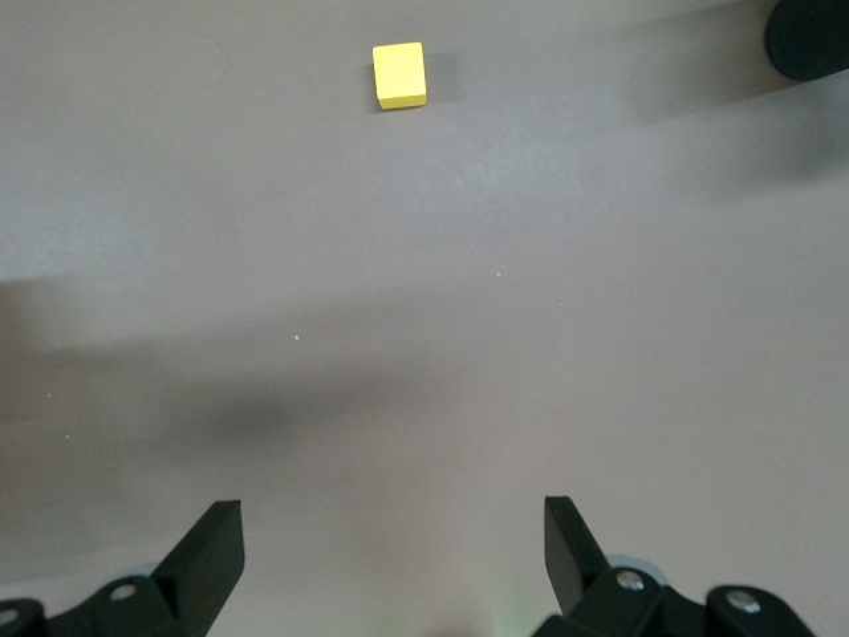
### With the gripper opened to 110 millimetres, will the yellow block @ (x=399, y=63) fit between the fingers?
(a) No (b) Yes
(b) Yes

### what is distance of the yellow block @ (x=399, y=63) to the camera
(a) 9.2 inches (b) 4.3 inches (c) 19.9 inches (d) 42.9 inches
(c) 19.9 inches

